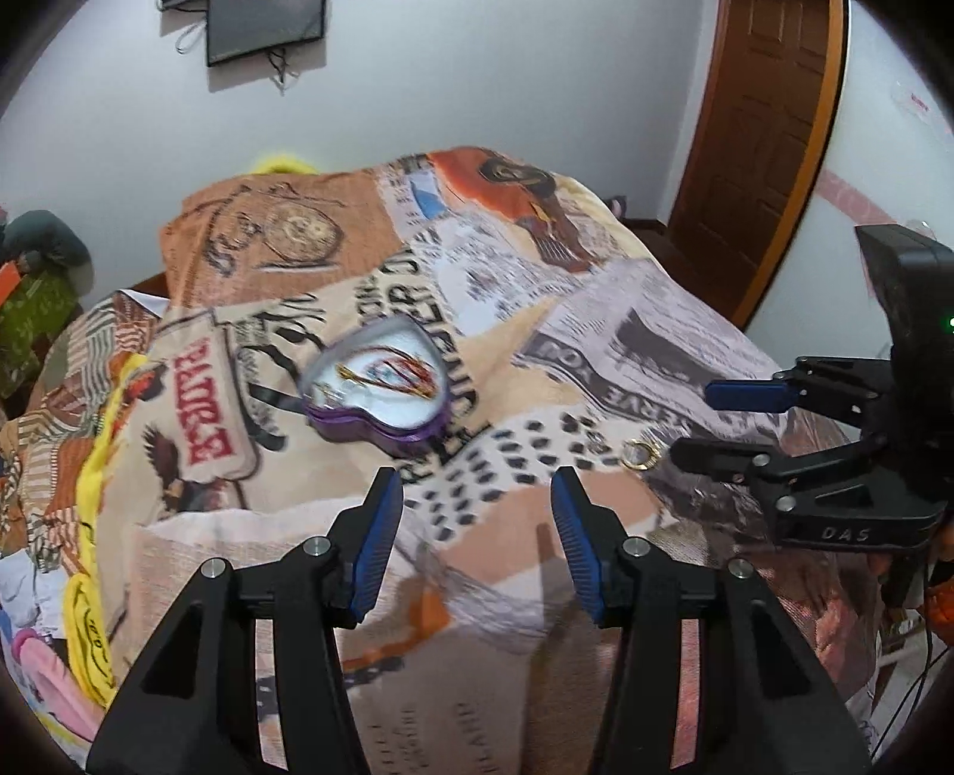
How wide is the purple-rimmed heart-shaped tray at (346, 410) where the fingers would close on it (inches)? Looks like 3.7in.
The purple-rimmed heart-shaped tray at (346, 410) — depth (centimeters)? That's 21.2cm.
